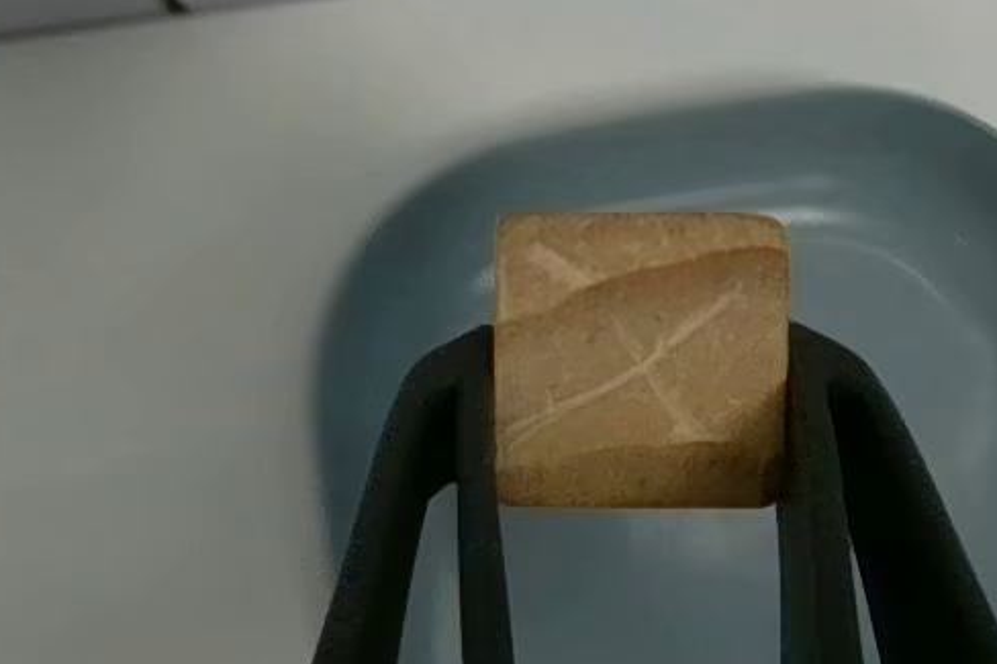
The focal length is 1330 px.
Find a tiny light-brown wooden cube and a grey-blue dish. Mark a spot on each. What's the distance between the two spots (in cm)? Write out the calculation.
Tiny light-brown wooden cube: pixel (636, 295), depth ≈ 11.1 cm
Grey-blue dish: pixel (946, 258), depth ≈ 24.0 cm
Offset across the image ≈ 7.2 cm
Depth offset = 24.0 − 11.1 = 12.9 cm
Total distance = √(offset across the image² + depth offset²) = √(7.2² + 12.9²) = 14.8 cm
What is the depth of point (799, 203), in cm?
24.2
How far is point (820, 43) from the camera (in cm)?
25.5
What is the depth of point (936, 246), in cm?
24.0
